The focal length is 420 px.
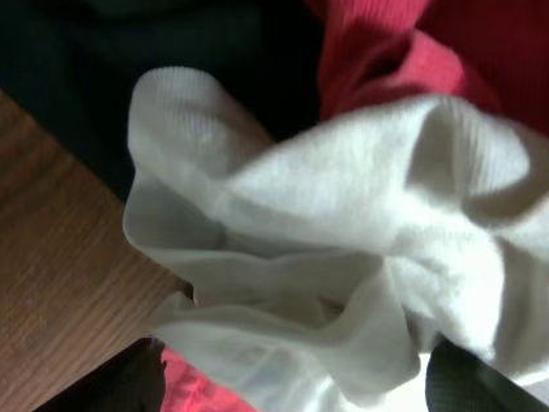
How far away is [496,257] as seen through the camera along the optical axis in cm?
6.4

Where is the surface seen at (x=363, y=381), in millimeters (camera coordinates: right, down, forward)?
(17, 33, 79)

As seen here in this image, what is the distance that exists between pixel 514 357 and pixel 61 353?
0.404 ft

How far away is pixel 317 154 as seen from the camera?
0.181 ft

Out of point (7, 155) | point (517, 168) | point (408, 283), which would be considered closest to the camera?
point (517, 168)

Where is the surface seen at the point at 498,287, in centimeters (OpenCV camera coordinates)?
(3.6, 1.3, 6.7)

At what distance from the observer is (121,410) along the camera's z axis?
75 millimetres

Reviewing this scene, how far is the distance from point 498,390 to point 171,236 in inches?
2.50

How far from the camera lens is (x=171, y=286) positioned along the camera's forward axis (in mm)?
122

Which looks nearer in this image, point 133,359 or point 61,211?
point 133,359

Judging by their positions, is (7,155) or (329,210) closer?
(329,210)

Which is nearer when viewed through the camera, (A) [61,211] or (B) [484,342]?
(B) [484,342]

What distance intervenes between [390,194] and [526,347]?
0.038 metres

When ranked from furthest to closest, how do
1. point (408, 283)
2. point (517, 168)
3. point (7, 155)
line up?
point (7, 155) > point (408, 283) > point (517, 168)

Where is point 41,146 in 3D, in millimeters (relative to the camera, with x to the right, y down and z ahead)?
(-58, -15, 107)

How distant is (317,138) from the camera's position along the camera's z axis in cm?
5.4

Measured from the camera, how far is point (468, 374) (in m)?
0.074

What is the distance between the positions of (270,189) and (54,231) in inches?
3.18

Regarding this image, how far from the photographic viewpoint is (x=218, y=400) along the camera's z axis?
124 millimetres

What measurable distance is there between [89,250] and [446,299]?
9.3cm

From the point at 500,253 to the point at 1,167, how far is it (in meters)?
0.114

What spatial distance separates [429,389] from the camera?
0.302ft

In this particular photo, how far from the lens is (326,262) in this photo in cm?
7.4
